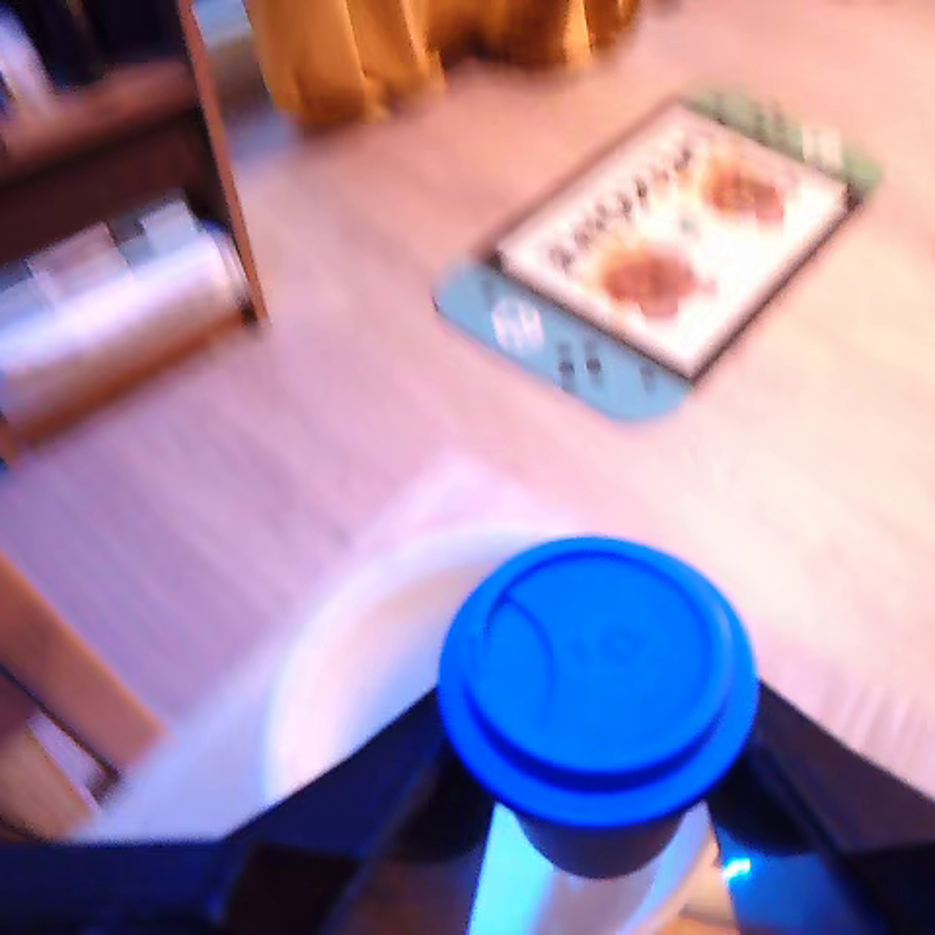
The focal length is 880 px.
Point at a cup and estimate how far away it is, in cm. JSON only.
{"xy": [598, 690], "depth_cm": 9.5}
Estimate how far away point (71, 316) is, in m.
1.061
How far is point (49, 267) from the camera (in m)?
1.037
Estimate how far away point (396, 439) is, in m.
1.217
